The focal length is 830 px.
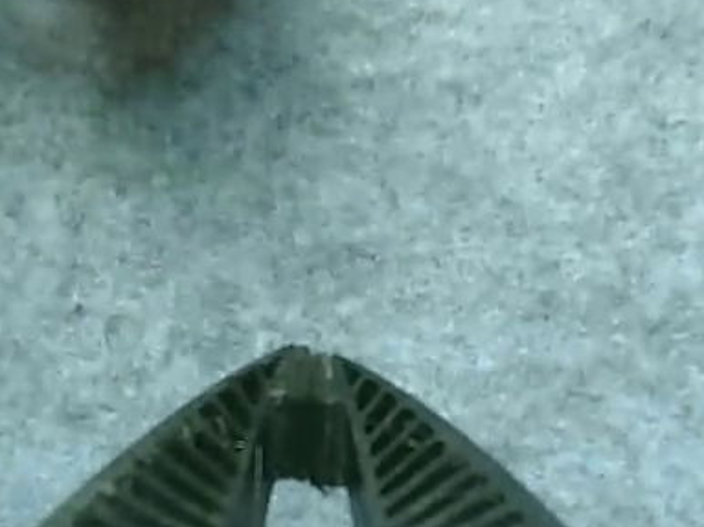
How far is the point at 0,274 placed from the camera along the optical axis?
147mm

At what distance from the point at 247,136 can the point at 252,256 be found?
0.072 ft

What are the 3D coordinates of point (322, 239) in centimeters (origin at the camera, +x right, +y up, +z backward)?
(-0.5, 0.4, -14.7)

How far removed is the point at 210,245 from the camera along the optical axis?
0.484 ft

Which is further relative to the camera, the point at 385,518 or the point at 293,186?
the point at 293,186

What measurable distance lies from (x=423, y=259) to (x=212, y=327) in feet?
0.128

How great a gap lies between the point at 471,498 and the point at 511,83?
0.269ft

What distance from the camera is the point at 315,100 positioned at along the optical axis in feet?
0.495

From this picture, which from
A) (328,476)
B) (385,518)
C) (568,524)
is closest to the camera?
(385,518)

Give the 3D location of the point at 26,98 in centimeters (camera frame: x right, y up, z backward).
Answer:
(-5.9, 3.0, -15.1)

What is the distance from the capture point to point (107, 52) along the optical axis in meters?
0.152

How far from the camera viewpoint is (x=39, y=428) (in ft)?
0.471

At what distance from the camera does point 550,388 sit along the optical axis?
144 millimetres

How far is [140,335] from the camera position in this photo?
0.477 ft

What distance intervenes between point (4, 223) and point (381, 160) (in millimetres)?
67

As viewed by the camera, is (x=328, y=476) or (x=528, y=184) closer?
(x=328, y=476)

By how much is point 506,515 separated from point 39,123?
10.7 centimetres

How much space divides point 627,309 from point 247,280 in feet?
0.220

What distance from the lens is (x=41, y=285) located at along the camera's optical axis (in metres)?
0.147

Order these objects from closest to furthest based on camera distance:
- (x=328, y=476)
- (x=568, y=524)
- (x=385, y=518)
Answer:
(x=385, y=518) → (x=328, y=476) → (x=568, y=524)

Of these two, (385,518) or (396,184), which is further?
(396,184)

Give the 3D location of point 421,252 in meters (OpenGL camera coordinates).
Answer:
(0.012, 0.002, -0.147)

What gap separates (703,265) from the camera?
146 millimetres
